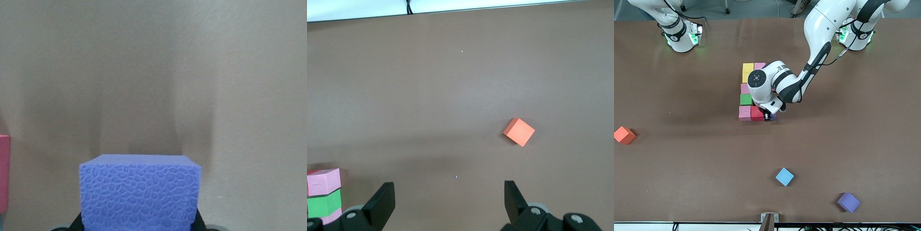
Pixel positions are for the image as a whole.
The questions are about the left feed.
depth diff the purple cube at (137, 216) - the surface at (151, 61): -6.1 centimeters
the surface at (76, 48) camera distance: 19.2 centimeters
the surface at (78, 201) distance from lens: 19.4 centimeters
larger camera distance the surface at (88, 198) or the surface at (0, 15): the surface at (0, 15)
